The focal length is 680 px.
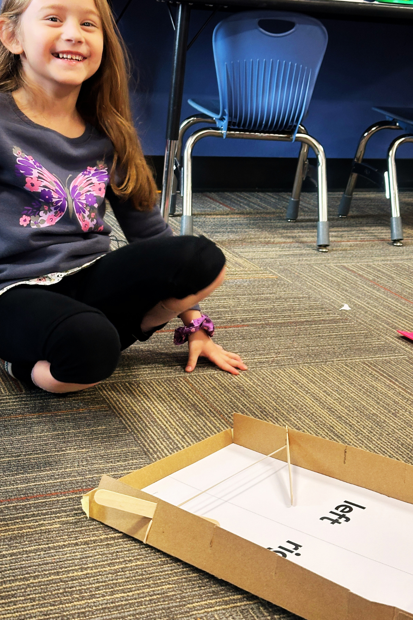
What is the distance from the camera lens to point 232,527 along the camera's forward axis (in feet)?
2.57

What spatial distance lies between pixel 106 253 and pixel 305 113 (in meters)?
1.11

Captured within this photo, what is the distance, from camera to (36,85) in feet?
3.59

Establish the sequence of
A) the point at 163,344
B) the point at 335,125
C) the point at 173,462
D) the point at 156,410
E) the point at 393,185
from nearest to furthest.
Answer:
the point at 173,462 → the point at 156,410 → the point at 163,344 → the point at 393,185 → the point at 335,125

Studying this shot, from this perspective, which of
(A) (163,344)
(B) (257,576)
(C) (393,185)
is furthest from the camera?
(C) (393,185)

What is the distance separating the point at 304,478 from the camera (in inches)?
34.8

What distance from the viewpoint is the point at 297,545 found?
755 millimetres

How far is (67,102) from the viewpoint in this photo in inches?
44.3

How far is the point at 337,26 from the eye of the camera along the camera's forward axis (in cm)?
274

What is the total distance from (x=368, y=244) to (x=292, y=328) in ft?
2.78

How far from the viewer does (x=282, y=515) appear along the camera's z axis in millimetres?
812

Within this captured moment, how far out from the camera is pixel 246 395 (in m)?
1.16

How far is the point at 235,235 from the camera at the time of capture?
217 cm

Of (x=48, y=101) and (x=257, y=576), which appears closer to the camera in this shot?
(x=257, y=576)

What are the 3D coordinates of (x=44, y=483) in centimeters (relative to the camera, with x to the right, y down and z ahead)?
(-21, 22, 87)

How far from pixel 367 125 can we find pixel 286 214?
2.58 ft

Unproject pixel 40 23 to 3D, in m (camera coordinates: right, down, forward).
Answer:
(-0.26, -0.44, 1.05)

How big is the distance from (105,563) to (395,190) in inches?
71.4

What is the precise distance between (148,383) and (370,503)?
1.55 ft

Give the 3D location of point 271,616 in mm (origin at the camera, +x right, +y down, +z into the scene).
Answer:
(66, 309, 689)

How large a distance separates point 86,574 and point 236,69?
1.60m

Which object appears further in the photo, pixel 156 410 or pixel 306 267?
pixel 306 267

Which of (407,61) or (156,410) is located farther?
(407,61)
